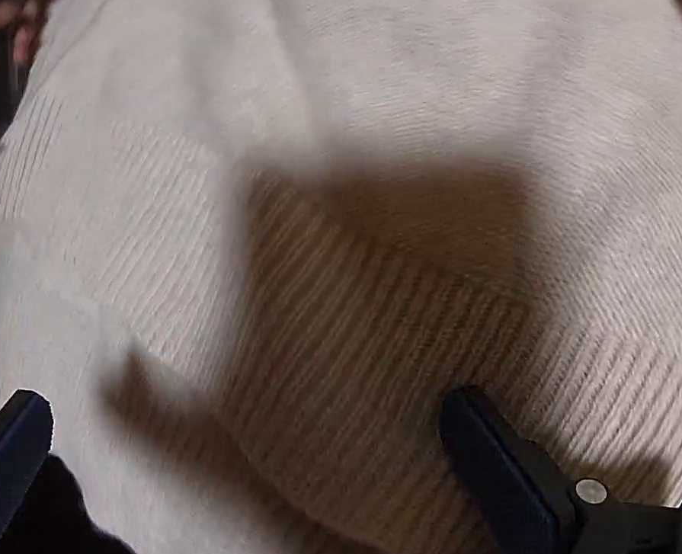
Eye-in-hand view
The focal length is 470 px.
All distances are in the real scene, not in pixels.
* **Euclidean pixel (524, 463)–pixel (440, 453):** 3 centimeters.
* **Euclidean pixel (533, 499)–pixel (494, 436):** 2 centimeters.
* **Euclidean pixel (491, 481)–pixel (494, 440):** 1 centimeter.
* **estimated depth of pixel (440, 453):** 11 centimeters.
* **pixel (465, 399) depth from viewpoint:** 10 centimeters.
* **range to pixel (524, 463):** 8 centimeters.
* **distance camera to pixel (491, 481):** 9 centimeters.
